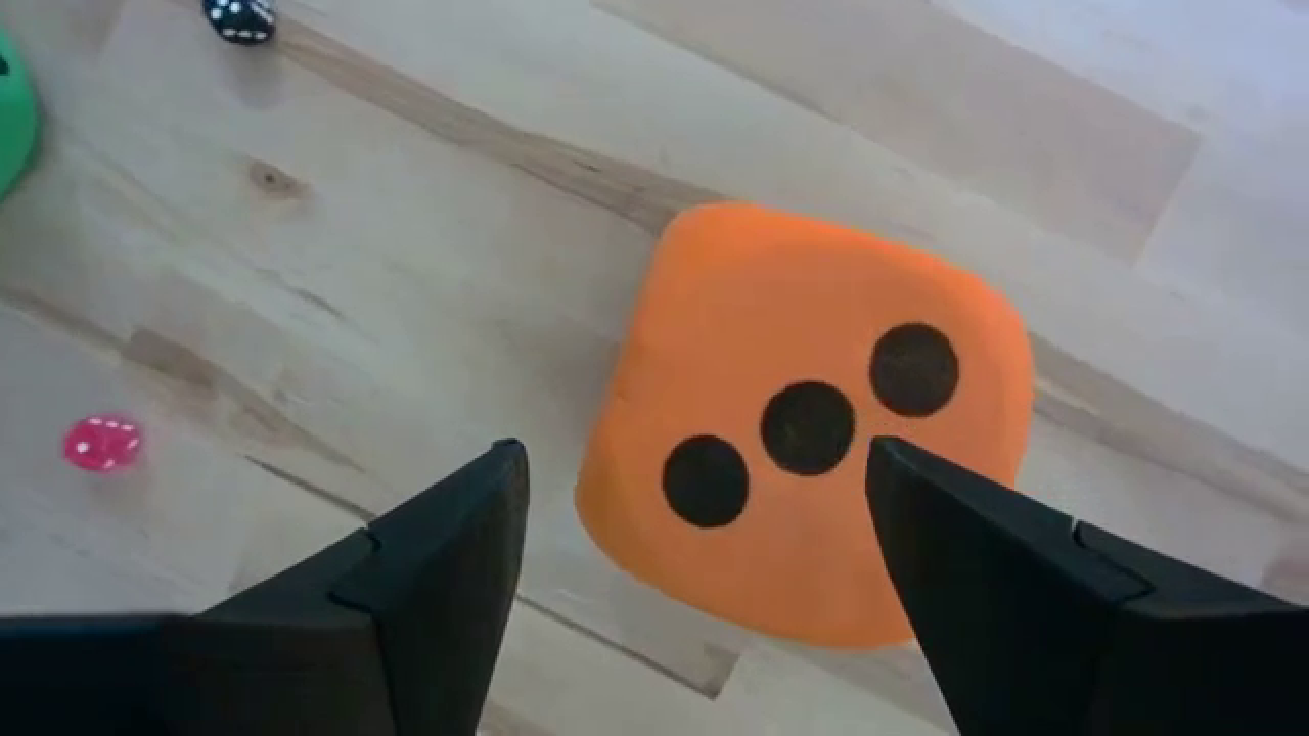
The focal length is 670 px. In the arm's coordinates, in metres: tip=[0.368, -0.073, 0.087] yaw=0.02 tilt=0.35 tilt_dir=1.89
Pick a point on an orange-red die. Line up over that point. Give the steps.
Orange-red die: at (808, 420)
Where the gripper would land: (718, 460)
Offset right in the image ≈ 0.017 m
Offset up in the image ≈ 0.008 m
Image right, in the arm's axes = (cos(yaw), sin(yaw)) = (cos(0.02), sin(0.02)) = (1.000, 0.020)
Image up, in the arm's axes = (-sin(yaw), cos(yaw)) = (-0.020, 1.000)
Move = offset right × image right + offset up × image up = 0.017 × (1.000, 0.020) + 0.008 × (-0.020, 1.000) = (0.017, 0.008) m
Goal = tip + move = (0.368, -0.073) + (0.017, 0.008) = (0.385, -0.065) m
Length of the move = √(0.017² + 0.008²) = 0.019 m
Lined up before the move (within 0.02 m)? 0.019 < 0.02, so yes
